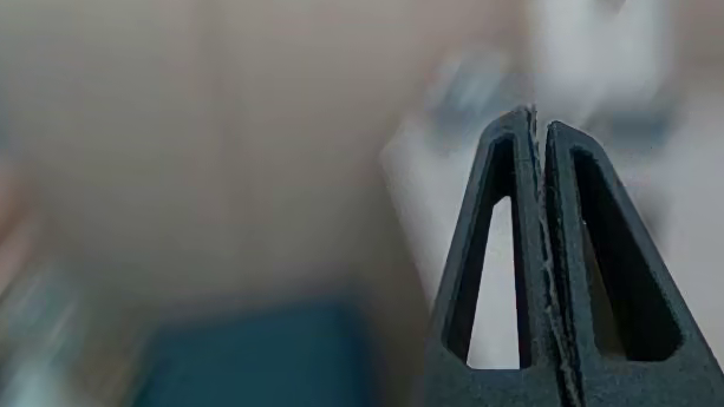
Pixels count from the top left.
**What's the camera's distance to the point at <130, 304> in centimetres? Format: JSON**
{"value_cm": 151}

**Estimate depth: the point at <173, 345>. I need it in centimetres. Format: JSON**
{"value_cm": 136}

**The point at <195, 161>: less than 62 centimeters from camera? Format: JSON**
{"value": false}

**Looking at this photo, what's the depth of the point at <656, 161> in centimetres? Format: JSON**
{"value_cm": 100}

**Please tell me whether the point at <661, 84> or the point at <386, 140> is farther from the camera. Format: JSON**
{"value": "point at <386, 140>"}

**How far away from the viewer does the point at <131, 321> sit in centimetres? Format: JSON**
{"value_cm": 152}

